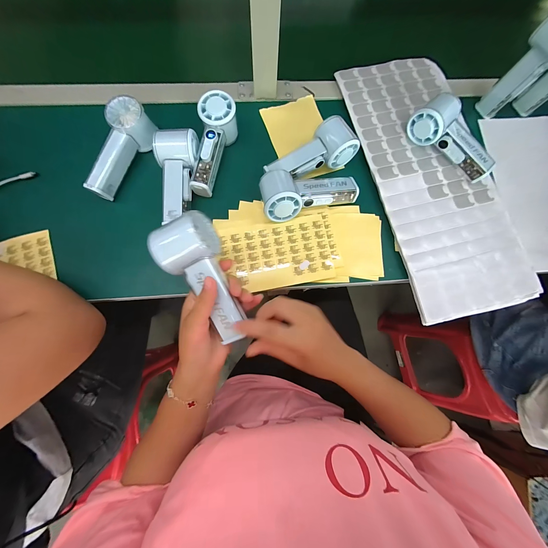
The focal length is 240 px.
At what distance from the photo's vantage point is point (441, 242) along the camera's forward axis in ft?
1.237

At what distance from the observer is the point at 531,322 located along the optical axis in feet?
1.753

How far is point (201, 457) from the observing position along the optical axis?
0.801ft

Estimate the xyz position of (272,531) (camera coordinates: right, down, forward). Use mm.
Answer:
(-1, 208, 191)

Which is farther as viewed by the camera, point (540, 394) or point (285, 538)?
point (540, 394)

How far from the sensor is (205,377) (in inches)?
10.75

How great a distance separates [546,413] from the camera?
1.524 ft

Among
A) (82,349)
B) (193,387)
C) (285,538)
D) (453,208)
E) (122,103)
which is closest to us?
(285,538)

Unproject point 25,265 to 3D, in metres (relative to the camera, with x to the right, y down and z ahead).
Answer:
(-0.377, -0.014, 0.359)

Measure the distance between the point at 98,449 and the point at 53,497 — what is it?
0.081 meters

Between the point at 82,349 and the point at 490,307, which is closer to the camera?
the point at 82,349

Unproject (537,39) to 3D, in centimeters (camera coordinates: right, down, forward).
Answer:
(39.0, -34.7, 35.0)

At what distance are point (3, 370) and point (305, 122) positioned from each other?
20.72 inches

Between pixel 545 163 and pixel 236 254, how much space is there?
1.965 feet

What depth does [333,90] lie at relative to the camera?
0.443m

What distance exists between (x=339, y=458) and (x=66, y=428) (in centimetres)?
49.3

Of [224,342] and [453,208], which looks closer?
[224,342]

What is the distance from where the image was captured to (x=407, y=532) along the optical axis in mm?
186

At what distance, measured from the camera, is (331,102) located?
44.4 centimetres

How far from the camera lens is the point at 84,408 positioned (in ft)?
1.453

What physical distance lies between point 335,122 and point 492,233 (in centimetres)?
30.9

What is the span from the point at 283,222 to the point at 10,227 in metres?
0.428

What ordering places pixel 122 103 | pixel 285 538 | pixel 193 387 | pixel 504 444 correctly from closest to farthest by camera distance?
pixel 285 538 → pixel 193 387 → pixel 122 103 → pixel 504 444
